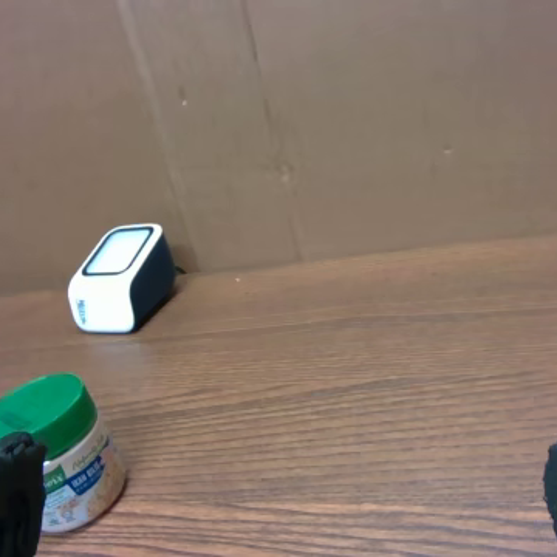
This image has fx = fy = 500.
### Without touching the camera, which way should the jar seen at [48, 409] be moved sideways so that it's centred horizontally in the frame?
Right.

### versus the white barcode scanner seen at [119, 288], is the jar seen at [48, 409] farther or closer in camera depth?
Closer.

### To be at the label seen at [82, 474], must the white barcode scanner seen at [119, 288] go farther from the camera or closer to it?
Closer.

### For reaching the jar seen at [48, 409], does the white barcode scanner seen at [119, 288] go up or down in the picture?
Down.

